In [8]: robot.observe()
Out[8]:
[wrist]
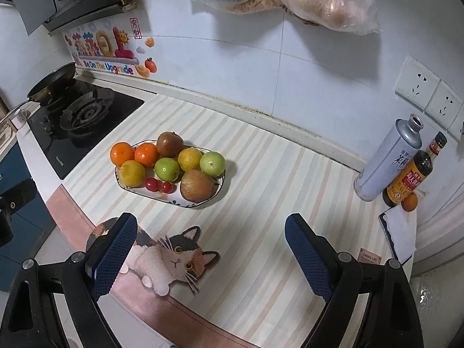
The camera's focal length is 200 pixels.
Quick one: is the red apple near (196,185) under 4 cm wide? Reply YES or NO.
NO.
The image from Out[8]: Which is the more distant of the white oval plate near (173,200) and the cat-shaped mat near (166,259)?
The white oval plate sits farther back.
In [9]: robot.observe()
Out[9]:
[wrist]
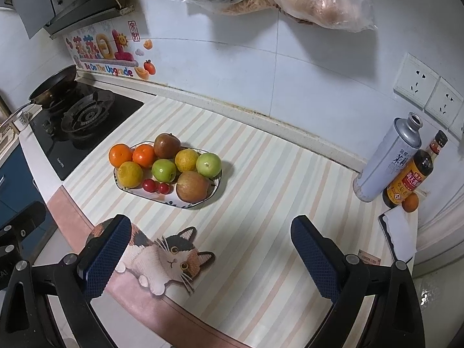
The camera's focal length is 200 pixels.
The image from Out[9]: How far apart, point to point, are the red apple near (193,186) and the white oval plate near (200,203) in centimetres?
That's roughly 6.6 cm.
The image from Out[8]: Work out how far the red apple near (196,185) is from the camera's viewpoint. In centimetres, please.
Looks like 38.8 cm.
